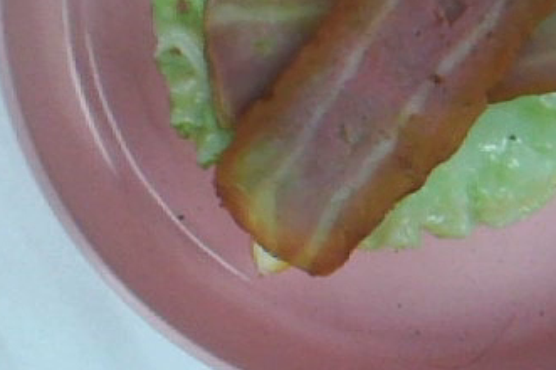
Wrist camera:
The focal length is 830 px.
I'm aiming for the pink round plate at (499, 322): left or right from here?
Right.

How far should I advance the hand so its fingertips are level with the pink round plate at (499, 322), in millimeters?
95 mm.

